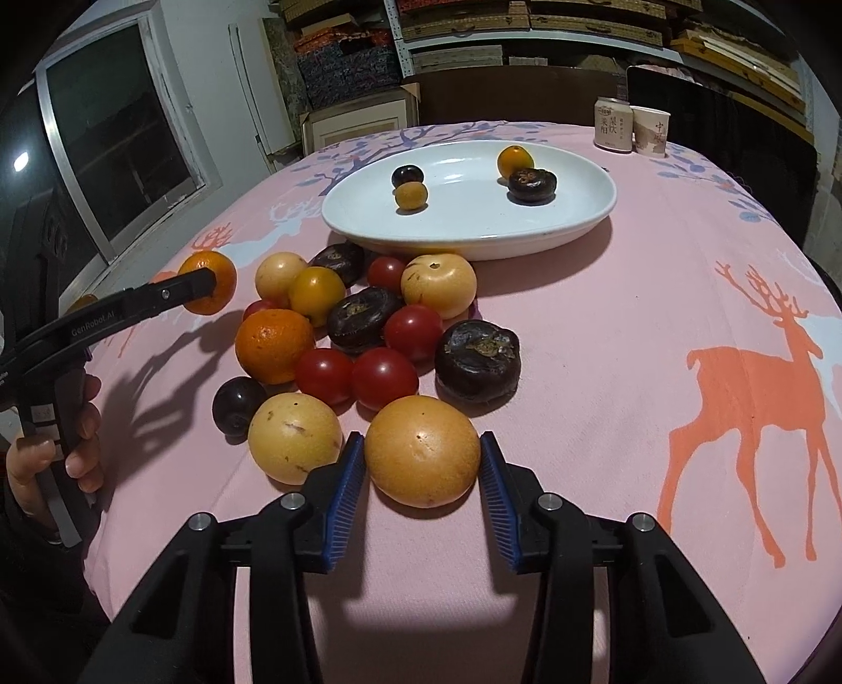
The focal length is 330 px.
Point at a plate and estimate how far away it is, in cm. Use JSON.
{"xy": [469, 217], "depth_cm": 24.6}
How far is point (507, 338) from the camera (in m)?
0.14
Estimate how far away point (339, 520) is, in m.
0.07
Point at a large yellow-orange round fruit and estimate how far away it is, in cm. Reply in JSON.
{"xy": [273, 338], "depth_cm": 15.3}
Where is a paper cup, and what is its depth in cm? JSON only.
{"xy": [650, 127], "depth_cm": 31.0}
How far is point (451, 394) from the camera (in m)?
0.15
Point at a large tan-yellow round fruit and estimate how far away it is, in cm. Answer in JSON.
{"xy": [422, 447], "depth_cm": 10.5}
